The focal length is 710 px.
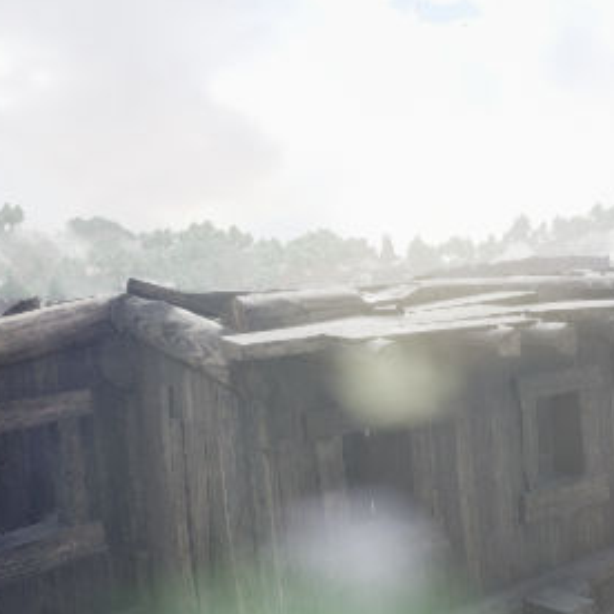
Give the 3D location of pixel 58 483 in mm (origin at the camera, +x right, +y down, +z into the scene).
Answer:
(-2311, 1688, 6725)

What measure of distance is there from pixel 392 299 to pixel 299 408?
124cm

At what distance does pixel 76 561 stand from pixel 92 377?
1721 millimetres

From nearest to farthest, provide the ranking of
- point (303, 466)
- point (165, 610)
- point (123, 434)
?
point (303, 466)
point (165, 610)
point (123, 434)

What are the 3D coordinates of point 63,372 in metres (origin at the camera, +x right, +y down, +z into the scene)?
(-2.21, 0.65, 6.77)

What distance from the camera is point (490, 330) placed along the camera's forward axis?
16.4ft

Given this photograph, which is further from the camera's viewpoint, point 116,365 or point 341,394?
point 116,365

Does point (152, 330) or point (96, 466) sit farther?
point (96, 466)

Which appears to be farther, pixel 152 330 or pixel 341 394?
pixel 152 330

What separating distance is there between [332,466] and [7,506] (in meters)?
6.97

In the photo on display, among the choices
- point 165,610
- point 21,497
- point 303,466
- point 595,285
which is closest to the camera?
point 303,466

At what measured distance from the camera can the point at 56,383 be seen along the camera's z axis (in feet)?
22.1

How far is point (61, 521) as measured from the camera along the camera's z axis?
6.74 metres

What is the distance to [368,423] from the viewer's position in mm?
5627

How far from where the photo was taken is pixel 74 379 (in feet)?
22.4

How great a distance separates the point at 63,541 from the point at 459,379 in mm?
3894

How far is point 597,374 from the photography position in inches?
285

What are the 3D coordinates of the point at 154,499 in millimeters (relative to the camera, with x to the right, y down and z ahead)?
(-1422, 1822, 6610)

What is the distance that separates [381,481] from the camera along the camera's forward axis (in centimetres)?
1103

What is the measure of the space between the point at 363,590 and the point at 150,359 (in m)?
2.85

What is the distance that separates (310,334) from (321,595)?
210cm

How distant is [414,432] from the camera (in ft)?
19.4

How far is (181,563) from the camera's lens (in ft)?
19.7
